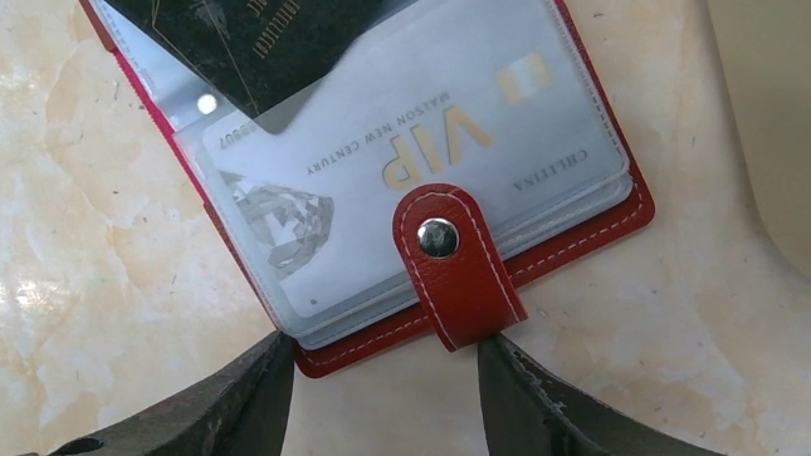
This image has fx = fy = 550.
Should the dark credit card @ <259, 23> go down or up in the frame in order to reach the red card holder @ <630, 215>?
down
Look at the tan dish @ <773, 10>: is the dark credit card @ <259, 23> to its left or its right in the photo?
left
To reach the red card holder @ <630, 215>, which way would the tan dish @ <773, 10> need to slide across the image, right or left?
left
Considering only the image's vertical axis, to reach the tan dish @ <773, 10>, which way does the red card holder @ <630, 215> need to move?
up
